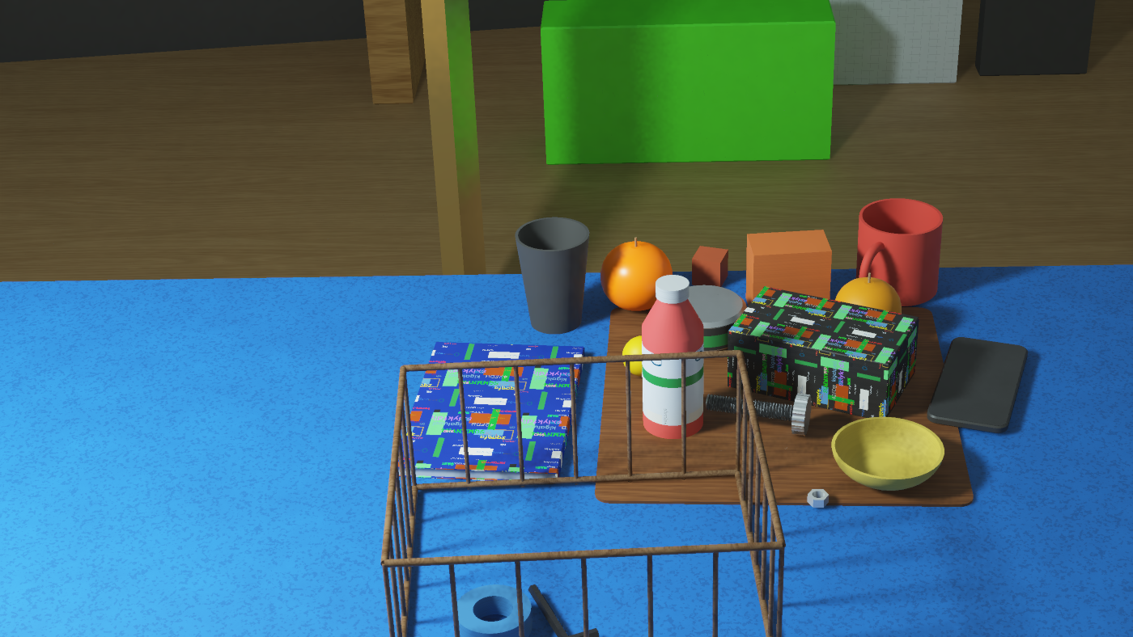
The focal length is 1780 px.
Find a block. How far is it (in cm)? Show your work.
Pixel: (788, 263)
Endpoints: (746, 269), (830, 264)
Size in pixels = √((830 - 746)² + (269 - 264)²) = 84 px
True size ≈ 8.5 cm
Depth = focal length · true size / size in pixels = 1780 · 8.5 / 84 = 180.1 cm
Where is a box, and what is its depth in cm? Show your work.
Pixel: (825, 352)
Endpoints: (728, 334), (914, 371)
Size in pixels = √((914 - 728)² + (371 - 334)²) = 190 px
True size ≈ 18.2 cm
Depth = focal length · true size / size in pixels = 1780 · 18.2 / 190 = 170.5 cm
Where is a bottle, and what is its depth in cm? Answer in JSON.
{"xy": [664, 377], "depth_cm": 161.2}
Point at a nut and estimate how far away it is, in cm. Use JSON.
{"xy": [817, 498], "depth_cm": 154.2}
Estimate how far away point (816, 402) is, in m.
1.68
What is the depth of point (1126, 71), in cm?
426.9
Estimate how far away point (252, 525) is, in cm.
155.5
